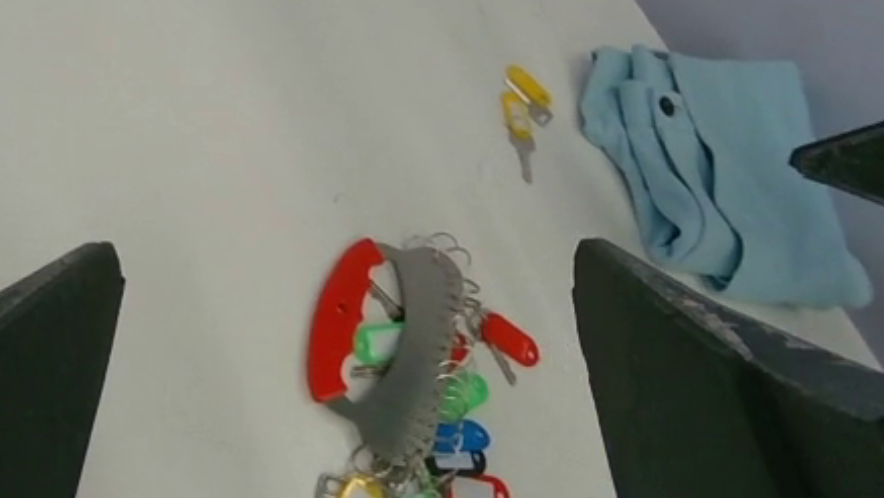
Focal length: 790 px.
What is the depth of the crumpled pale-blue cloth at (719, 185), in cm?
71.2
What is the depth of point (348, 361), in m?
0.46
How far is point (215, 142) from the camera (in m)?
0.50
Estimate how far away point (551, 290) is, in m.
0.58
